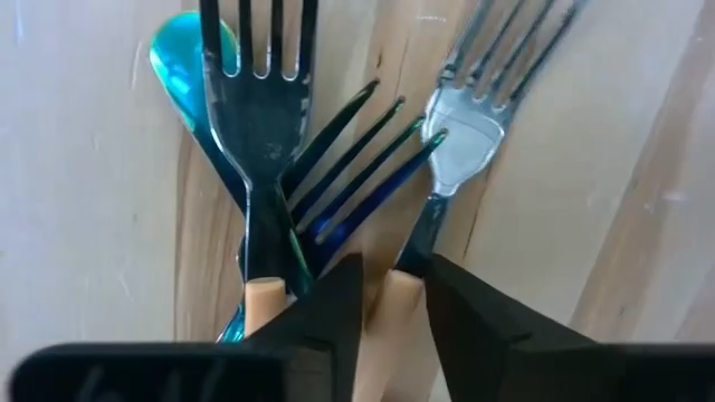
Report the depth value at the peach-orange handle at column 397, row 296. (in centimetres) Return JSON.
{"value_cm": 9.5}
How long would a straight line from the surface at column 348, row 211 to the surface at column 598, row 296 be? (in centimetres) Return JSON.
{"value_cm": 9.2}
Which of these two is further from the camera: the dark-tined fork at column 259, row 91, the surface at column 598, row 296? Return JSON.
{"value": "surface at column 598, row 296"}
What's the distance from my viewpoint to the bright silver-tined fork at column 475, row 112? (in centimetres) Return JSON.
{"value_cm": 9.0}
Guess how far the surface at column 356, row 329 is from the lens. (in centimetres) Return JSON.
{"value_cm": 8.8}
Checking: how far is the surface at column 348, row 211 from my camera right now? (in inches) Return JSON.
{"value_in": 3.7}
